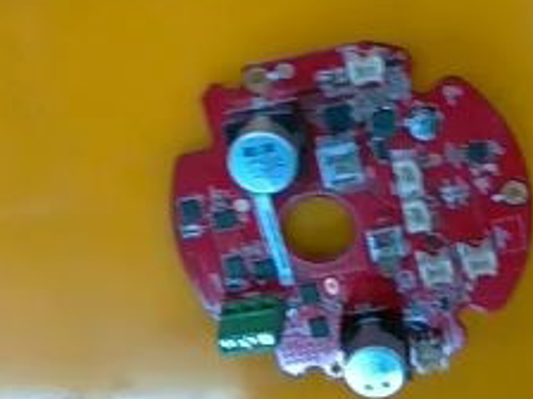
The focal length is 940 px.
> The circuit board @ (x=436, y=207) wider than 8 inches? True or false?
false
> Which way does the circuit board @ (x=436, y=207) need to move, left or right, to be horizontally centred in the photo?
left
